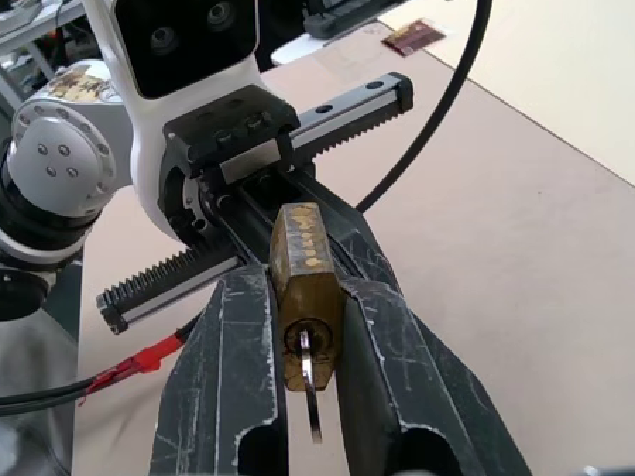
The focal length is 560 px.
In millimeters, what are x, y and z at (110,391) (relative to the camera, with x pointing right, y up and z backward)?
(-133, -99, -344)

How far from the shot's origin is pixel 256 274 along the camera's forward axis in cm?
9.2

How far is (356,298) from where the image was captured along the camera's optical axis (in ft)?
0.280

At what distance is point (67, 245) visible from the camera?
0.303 metres

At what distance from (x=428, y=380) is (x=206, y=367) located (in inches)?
1.06

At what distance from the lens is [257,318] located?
0.249 ft

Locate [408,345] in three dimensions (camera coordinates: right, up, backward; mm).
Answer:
(12, -14, -73)

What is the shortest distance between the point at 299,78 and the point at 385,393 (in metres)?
0.580

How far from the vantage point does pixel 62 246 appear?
0.987 feet

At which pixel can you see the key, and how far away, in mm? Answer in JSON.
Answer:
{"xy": [306, 372], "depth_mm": 90}

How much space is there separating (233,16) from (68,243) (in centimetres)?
19.8

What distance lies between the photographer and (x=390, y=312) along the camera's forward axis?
0.264 ft

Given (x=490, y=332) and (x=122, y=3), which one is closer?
(x=122, y=3)

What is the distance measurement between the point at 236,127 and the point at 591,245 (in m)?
0.238

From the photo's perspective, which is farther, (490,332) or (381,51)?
(381,51)

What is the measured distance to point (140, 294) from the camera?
0.193 m

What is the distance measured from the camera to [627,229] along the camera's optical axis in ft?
1.066

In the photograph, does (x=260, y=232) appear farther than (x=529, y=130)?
No
